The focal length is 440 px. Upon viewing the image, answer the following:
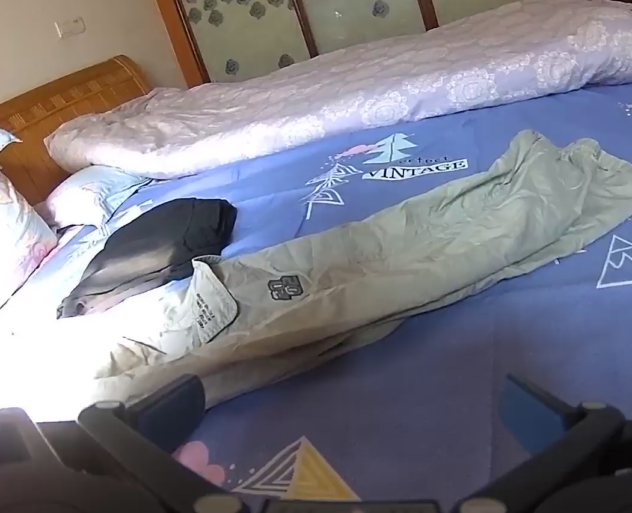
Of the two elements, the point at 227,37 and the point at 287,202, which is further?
the point at 227,37

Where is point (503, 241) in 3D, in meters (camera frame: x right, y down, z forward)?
(0.172, -0.015, 0.391)

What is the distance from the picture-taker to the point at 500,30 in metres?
1.107

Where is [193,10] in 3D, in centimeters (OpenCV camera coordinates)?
(-73.9, -144.1, 229.5)

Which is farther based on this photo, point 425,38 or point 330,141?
point 425,38

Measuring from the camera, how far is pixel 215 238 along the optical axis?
26.56 inches

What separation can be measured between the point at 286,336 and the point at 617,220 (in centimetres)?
37.8

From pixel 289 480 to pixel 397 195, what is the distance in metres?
0.457

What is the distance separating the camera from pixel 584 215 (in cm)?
43.3

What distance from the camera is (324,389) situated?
1.201ft

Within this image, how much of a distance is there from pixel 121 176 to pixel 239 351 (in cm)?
108.2

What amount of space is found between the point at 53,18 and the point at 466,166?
6.309 feet

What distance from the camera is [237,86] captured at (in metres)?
1.737

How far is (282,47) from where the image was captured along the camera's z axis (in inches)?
91.63

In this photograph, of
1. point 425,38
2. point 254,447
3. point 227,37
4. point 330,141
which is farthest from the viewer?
point 227,37

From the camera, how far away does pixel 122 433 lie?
75 mm

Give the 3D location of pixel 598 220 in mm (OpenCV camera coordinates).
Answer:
(308, -43, 423)

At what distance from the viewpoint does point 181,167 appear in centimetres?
116.7

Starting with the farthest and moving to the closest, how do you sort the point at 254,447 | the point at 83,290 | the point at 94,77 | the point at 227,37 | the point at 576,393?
the point at 227,37 > the point at 94,77 > the point at 83,290 > the point at 254,447 > the point at 576,393

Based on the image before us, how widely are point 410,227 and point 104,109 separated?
5.517 ft

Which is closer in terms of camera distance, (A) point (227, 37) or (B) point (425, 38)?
(B) point (425, 38)

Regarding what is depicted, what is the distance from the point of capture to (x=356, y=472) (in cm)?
28.4

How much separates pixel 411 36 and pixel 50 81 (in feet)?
4.743
